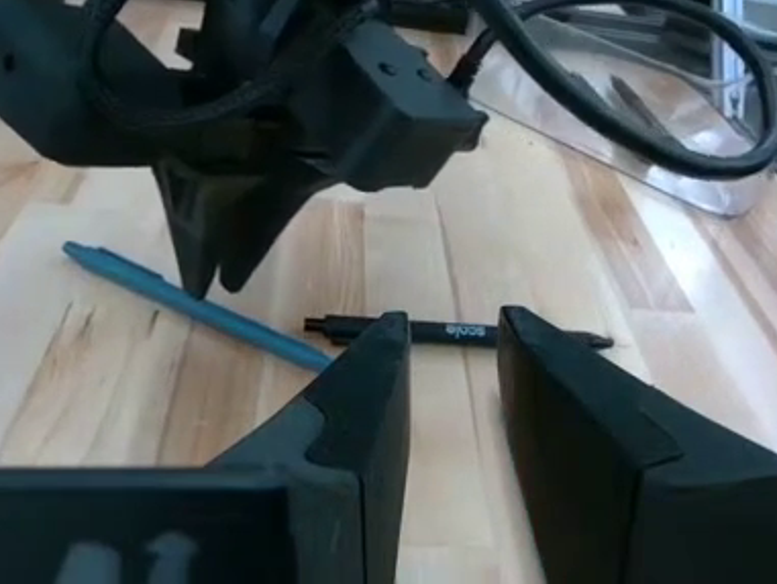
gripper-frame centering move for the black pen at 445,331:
0.015 meters to the right, 0.095 meters down
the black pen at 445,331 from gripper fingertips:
0.196 meters
